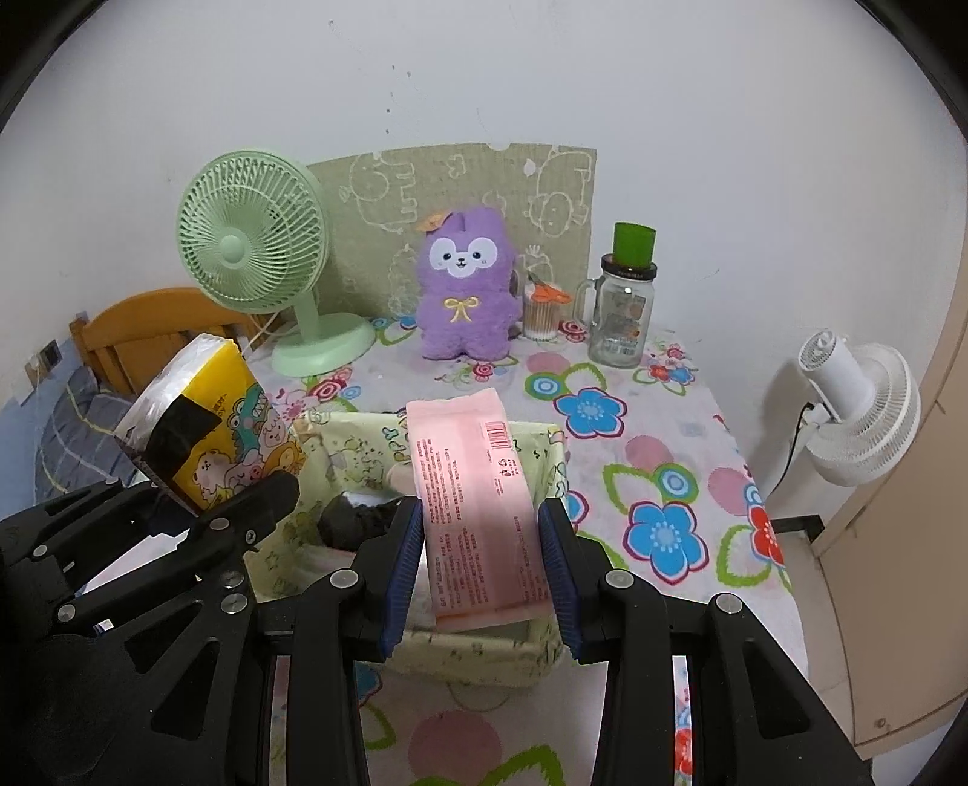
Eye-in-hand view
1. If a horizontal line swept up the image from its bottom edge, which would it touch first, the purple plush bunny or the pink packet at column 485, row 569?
the pink packet
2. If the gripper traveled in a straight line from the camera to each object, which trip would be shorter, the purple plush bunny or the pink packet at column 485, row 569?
the pink packet
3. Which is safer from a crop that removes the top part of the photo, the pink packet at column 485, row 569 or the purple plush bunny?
the pink packet
